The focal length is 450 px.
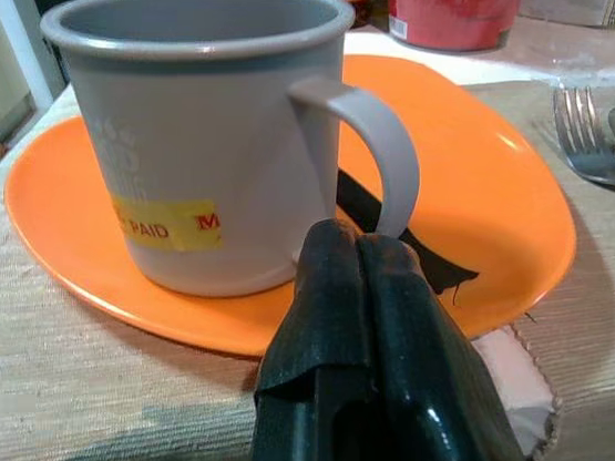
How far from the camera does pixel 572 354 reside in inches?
5.44

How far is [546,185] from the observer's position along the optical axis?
0.597 feet

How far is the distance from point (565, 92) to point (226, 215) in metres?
0.20

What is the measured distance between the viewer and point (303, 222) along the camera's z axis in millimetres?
145

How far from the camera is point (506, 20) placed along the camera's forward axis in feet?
1.17

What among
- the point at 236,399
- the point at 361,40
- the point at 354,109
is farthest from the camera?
the point at 361,40

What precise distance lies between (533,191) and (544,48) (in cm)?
26.6

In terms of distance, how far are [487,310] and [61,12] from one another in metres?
0.15

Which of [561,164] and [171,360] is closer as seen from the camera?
[171,360]

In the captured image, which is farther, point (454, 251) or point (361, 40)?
point (361, 40)

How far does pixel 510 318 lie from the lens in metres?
0.12

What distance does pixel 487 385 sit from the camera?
0.218 ft

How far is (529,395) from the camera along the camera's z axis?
130 millimetres

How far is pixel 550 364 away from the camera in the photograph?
136mm

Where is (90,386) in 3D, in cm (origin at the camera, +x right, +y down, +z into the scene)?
(-6.4, 4.6, 13.6)

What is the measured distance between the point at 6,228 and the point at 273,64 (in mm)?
151

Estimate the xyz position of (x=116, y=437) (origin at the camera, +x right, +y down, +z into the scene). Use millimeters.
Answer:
(-52, 56, 125)
